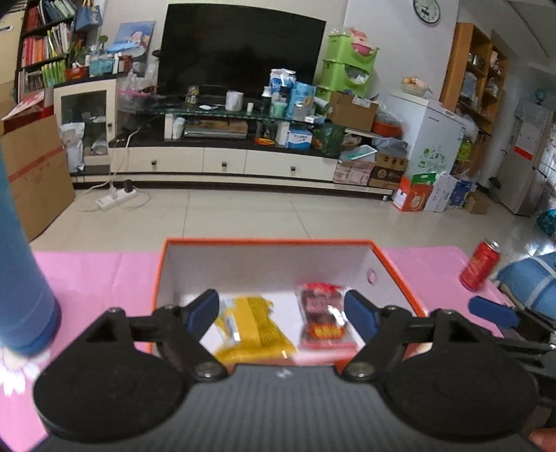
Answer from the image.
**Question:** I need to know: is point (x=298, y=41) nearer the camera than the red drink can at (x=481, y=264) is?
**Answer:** no

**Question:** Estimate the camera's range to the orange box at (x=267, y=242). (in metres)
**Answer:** 0.326 m

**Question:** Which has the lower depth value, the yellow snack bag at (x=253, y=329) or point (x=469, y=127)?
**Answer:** the yellow snack bag at (x=253, y=329)

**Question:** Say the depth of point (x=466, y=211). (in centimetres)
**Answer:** 219.4 cm

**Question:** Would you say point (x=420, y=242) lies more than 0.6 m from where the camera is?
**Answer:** yes

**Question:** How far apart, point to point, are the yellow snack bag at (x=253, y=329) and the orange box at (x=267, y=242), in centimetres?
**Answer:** 10.9 cm

